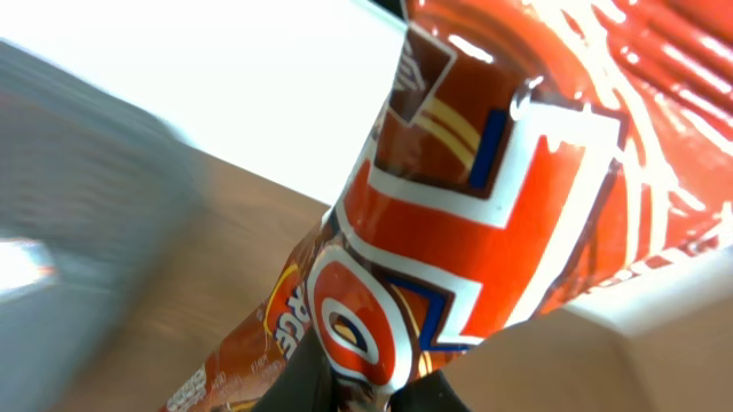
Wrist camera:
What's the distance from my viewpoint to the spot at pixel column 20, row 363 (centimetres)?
~39.5 centimetres
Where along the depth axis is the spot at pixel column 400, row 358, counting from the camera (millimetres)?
~67 millimetres
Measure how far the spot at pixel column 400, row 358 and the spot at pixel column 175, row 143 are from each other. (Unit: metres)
~0.727 metres
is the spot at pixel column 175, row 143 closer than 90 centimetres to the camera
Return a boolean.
true
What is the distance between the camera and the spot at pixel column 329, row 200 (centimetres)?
~79.5 centimetres
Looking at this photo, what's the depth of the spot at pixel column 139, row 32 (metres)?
~0.554 metres
